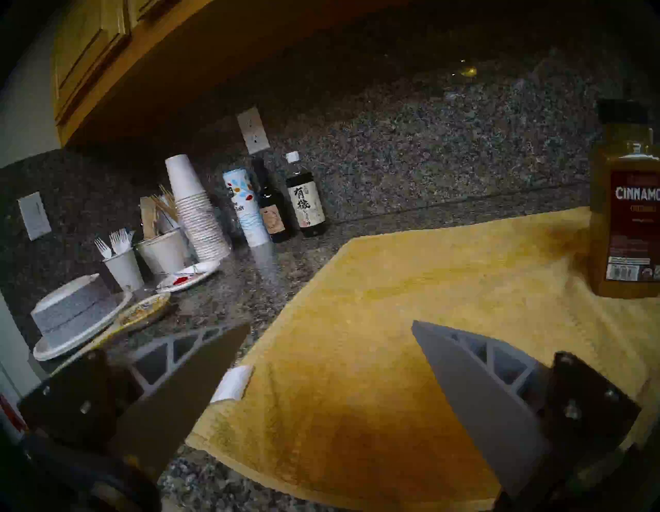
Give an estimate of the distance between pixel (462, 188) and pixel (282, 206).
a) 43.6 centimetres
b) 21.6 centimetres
a)
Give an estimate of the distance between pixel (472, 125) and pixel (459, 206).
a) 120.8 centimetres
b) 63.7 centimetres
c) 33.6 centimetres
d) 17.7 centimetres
d)
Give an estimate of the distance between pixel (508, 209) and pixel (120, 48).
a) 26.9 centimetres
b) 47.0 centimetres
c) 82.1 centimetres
c)
